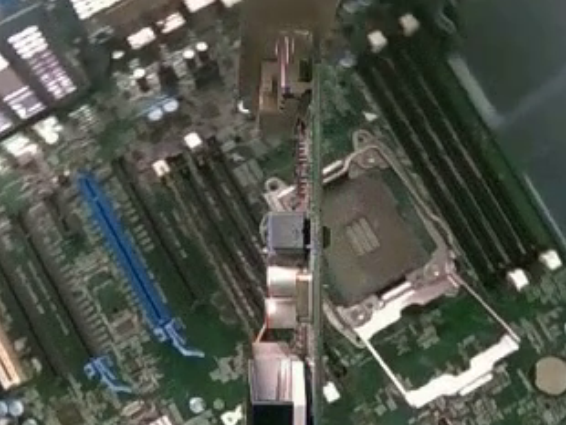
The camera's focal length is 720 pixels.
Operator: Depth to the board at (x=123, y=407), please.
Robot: 37.0 cm, roughly.
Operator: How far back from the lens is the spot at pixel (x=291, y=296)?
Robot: I'd say 14.8 cm.
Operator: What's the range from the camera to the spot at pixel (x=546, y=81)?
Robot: Close to 33.1 cm.
